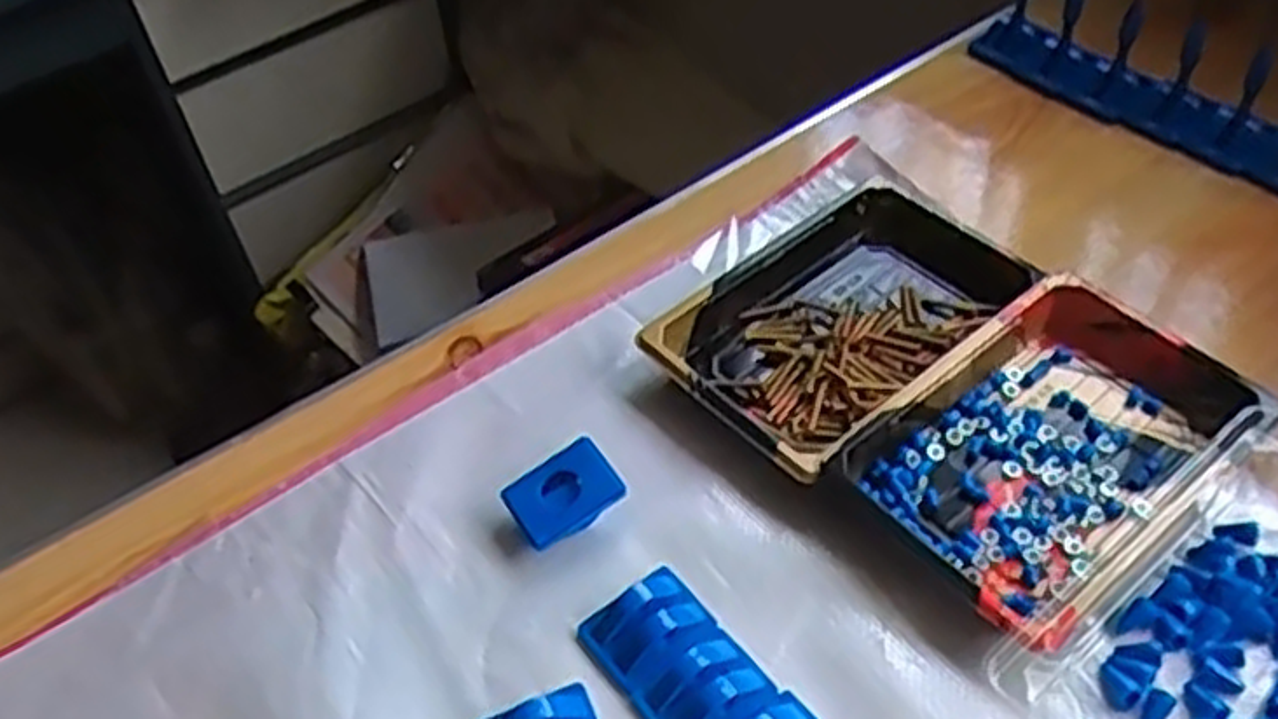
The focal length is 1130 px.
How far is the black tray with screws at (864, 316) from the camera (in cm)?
51.4
